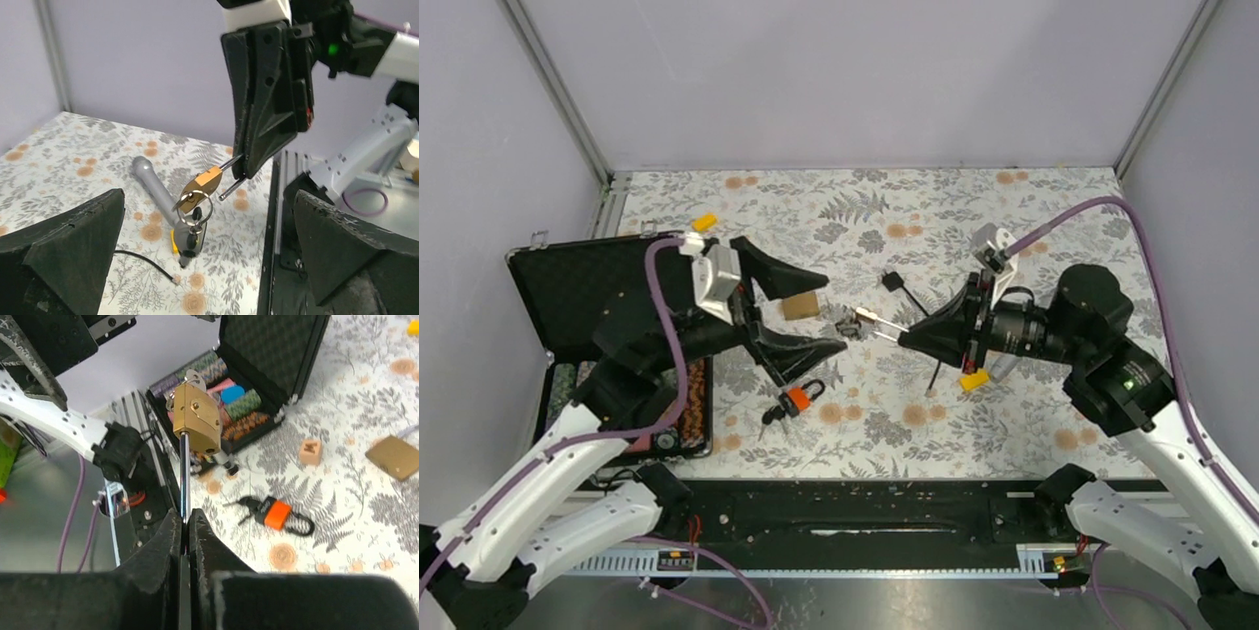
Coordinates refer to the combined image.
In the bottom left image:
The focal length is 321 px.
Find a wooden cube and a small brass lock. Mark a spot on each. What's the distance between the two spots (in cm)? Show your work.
Wooden cube: pixel (310, 450), depth ~ 52.4 cm
Small brass lock: pixel (197, 413), depth ~ 15.1 cm
Gap in the image plane ~ 19.7 cm
Depth gap = 52.4 - 15.1 = 37.3 cm
Distance = sqrt(gap in the image plane**2 + depth gap**2) = sqrt(19.7**2 + 37.3**2) = 42.2 cm
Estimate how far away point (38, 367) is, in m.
0.160
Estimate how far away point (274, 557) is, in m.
0.472
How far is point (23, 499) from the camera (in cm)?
77.7
